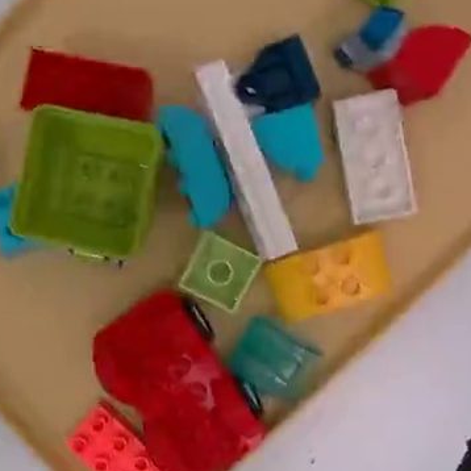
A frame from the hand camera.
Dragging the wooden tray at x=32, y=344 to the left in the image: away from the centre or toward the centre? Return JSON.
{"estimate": "away from the centre"}
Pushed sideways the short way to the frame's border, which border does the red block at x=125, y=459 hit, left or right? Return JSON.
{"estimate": "left"}
